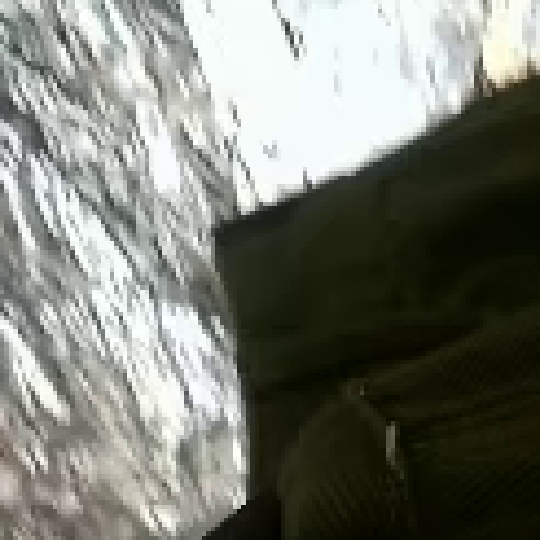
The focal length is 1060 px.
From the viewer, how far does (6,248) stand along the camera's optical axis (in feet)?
1.079

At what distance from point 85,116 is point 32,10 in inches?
1.42

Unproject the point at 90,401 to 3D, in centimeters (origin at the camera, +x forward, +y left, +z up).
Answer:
(32.2, 5.5, -4.0)

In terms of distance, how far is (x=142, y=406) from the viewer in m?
0.318

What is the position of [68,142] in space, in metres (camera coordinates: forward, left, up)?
(0.324, 0.061, 0.039)

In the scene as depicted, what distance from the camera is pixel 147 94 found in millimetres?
317

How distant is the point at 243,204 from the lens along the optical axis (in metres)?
0.310

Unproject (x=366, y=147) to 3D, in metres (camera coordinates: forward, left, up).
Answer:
(0.301, -0.027, 0.035)

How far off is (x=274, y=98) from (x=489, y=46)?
0.062 m

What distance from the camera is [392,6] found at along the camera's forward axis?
0.980 ft

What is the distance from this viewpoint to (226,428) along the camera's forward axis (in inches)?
12.16

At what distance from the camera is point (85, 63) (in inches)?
12.67

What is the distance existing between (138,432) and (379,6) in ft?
0.468

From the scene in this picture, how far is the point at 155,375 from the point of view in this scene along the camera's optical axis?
317 millimetres

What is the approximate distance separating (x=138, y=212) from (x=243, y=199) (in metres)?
0.033

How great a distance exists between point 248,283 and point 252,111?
1.96 inches

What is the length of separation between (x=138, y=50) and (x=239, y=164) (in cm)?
4.6

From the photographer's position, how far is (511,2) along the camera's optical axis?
11.43 inches
